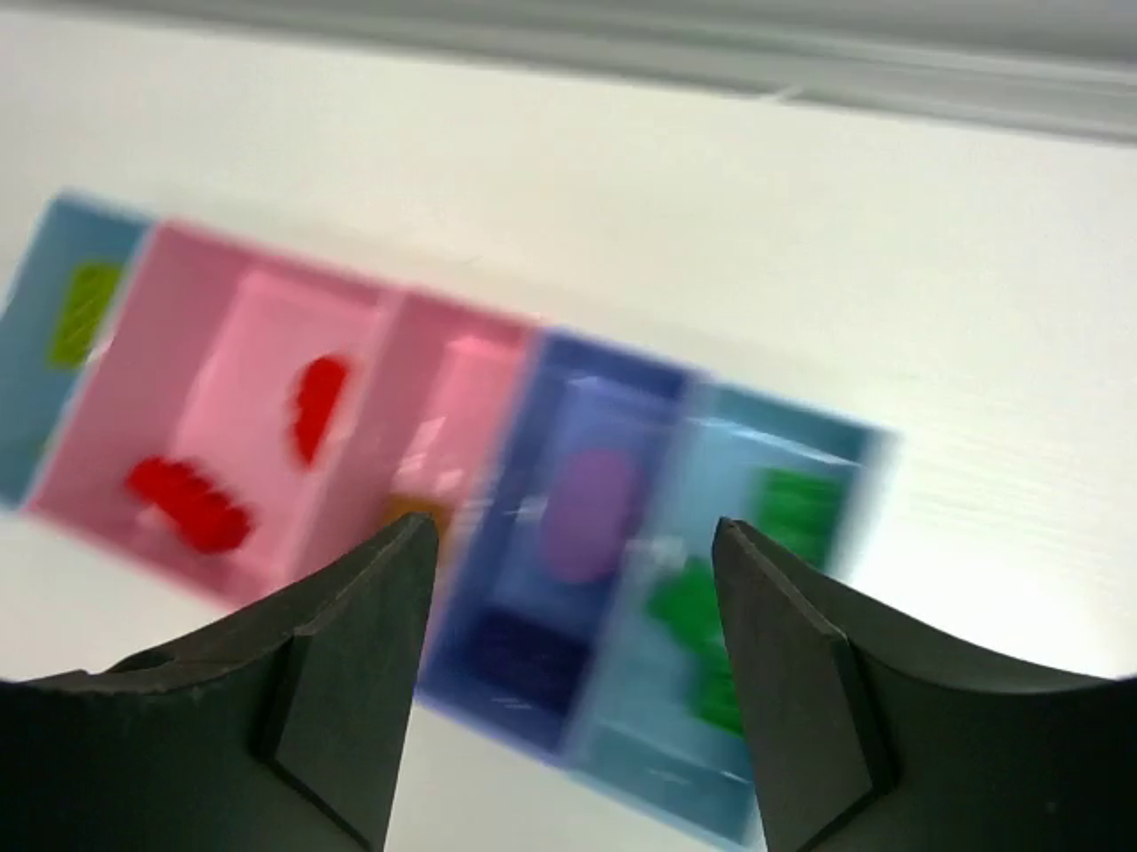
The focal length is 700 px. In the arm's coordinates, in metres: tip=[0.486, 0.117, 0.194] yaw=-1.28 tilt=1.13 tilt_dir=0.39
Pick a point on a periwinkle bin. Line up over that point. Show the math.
Periwinkle bin: at (507, 666)
Spot straight below the gripper: (647, 574)
Gap right in the picture ≈ -0.078 m
Gap up in the picture ≈ -0.039 m
Picture right, in the arm's axes = (cos(yaw), sin(yaw)) = (cos(-1.28), sin(-1.28)) = (0.287, -0.958)
Picture up, in the arm's axes = (-sin(yaw), cos(yaw)) = (0.958, 0.287)
Move = gap right * picture right + gap up * picture up = -0.078 * (0.287, -0.958) + (-0.039) * (0.958, 0.287) = (-0.060, 0.064) m
New position = tip + move = (0.486, 0.117) + (-0.060, 0.064) = (0.426, 0.181) m
Length of the move = sqrt((-0.060)^2 + 0.064^2) = 0.088 m
Lined up already (within 0.02 m)? 0.088 >= 0.02, so no
